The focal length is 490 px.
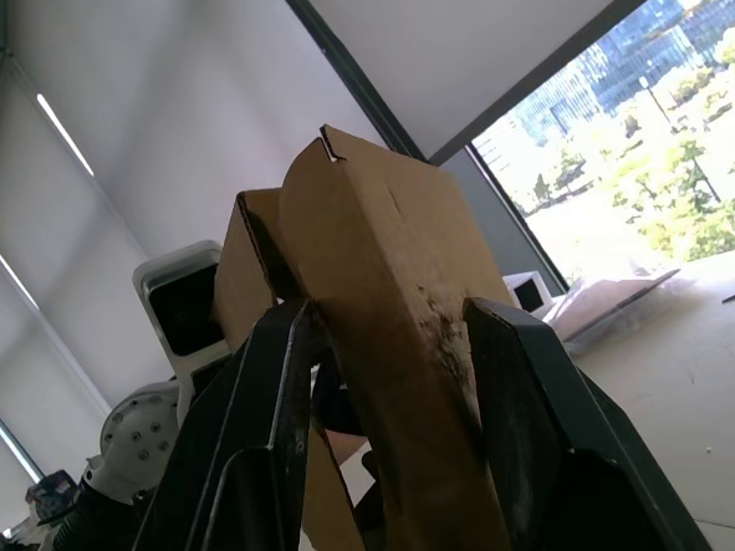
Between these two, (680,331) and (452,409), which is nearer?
(452,409)

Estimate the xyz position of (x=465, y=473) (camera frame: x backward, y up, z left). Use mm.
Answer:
(-84, -34, -17)

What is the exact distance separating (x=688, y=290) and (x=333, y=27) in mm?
662

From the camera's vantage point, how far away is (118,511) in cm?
28.2

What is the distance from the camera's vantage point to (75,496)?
0.296 m

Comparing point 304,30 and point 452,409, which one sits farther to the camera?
point 304,30

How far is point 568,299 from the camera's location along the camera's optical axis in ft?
1.858

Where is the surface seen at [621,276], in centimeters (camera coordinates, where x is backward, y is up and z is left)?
(-52.3, -0.1, -27.2)

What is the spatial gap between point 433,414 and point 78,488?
302mm

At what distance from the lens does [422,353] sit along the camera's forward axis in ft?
0.292

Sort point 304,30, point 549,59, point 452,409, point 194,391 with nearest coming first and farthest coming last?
1. point 452,409
2. point 194,391
3. point 549,59
4. point 304,30

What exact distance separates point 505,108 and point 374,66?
24.5cm

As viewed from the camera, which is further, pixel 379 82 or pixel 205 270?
pixel 379 82

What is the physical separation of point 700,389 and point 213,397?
1.261 feet

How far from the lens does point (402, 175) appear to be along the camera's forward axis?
0.124 m

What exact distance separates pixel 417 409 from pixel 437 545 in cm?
2.3

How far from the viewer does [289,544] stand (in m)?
0.069

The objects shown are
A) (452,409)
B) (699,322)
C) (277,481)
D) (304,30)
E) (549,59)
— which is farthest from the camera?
(304,30)

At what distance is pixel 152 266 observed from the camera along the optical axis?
21.3cm

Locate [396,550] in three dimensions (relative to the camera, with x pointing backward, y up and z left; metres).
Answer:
(-0.092, -0.052, -0.005)

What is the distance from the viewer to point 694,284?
47.4 centimetres

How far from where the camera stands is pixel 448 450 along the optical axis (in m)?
0.085

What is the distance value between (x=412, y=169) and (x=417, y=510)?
0.274 feet
